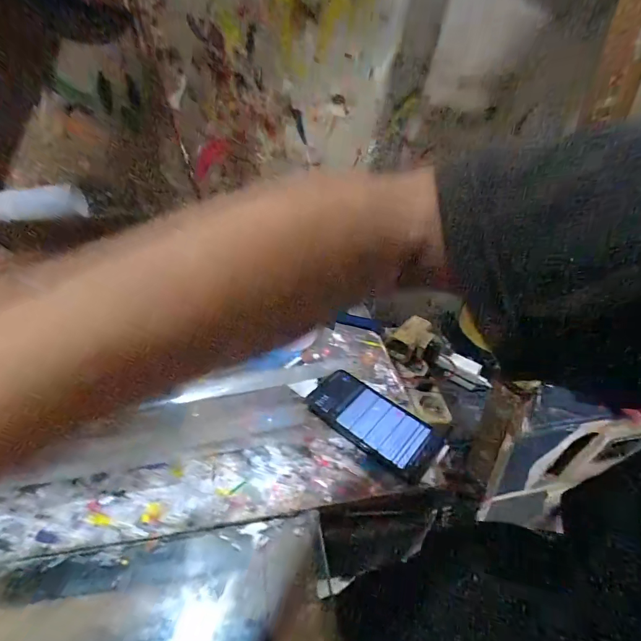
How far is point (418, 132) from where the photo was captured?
0.553 meters

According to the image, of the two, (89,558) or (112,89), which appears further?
(112,89)

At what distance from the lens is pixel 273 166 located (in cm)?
56.0

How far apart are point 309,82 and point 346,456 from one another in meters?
0.477

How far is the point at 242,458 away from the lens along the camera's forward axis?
0.402 metres

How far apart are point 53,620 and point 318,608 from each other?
0.207 metres

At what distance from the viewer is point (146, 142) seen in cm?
50.9

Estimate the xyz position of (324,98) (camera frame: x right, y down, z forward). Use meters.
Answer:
(0.006, -0.304, 0.507)

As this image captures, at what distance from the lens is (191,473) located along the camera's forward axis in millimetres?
387

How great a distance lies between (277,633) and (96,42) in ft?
2.070

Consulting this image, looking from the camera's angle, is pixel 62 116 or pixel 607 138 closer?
pixel 607 138

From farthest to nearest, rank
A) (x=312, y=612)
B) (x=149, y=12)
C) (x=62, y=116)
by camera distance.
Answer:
(x=62, y=116), (x=149, y=12), (x=312, y=612)

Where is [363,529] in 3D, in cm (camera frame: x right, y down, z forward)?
(4.2, 20.3, 36.1)

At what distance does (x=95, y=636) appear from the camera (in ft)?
0.924

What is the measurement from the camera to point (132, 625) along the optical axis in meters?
0.292

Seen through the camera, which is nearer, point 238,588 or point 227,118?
point 238,588

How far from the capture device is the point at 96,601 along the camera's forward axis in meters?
0.299

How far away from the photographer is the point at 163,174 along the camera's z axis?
53.6 cm

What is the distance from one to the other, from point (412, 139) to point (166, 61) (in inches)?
13.58

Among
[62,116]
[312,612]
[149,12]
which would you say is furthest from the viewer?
[62,116]

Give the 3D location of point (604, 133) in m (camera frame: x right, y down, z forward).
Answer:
(0.326, -0.214, 0.425)

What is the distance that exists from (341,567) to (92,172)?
581 millimetres

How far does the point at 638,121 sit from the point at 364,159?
0.328 meters
